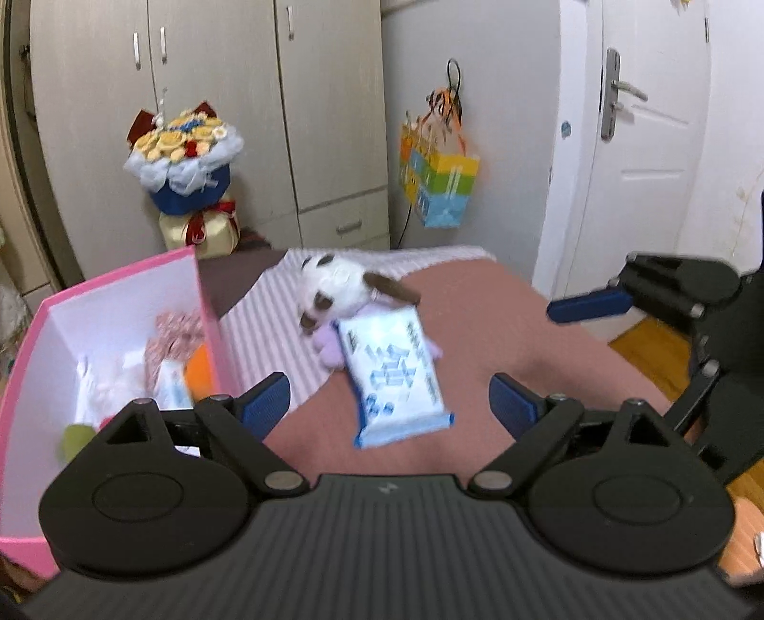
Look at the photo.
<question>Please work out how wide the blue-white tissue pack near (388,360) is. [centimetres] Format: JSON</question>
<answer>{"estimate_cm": 6.9}</answer>
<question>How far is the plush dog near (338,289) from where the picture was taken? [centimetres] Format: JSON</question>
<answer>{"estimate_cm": 33.8}</answer>
